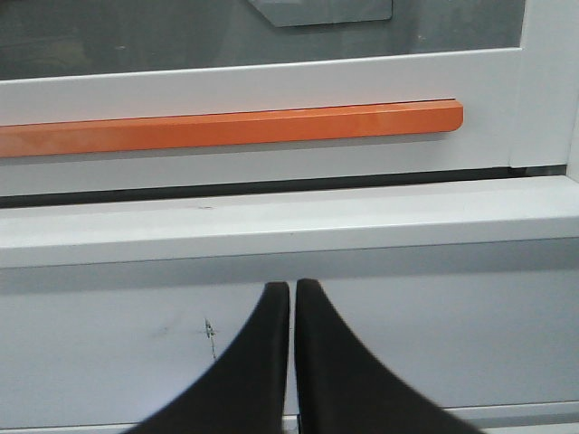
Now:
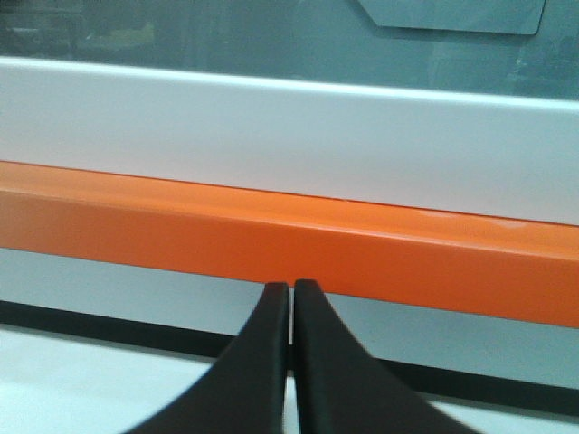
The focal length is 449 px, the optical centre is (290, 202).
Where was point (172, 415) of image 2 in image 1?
on the gripper
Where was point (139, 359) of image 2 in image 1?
[139, 201]
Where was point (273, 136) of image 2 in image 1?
[183, 83]
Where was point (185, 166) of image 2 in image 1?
[147, 102]
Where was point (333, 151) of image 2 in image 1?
[208, 86]
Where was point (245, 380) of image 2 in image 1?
on the gripper
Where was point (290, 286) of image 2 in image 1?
on the gripper
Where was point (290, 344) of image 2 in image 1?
on the gripper
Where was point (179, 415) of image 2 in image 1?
on the gripper
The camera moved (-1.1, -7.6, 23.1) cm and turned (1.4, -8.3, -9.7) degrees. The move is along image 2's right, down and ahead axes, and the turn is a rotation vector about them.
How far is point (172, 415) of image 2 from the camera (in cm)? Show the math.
Match in image 1: it moves with the camera, so can't triangulate
Estimated depth ≈ 6.2 cm
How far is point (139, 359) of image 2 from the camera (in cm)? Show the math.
Match in image 1: (139, 201)
Lens distortion: small
Without the rotation = (139, 201) rotated by (-1.4, 8.3, 9.7) degrees = (210, 193)
Shift in y = 193 − 359 = -166 px
Pixels from centre = 193 − 202 = -9 px
Depth = (focal length × move down − pixels from centre × move ahead) ÷ shift = (449 × (-7.6) − (-9) × 23.1) ÷ (-166) = (-3412.4 − (-207.9)) ÷ (-166) = -3204.5 ÷ (-166) = 19.3 cm
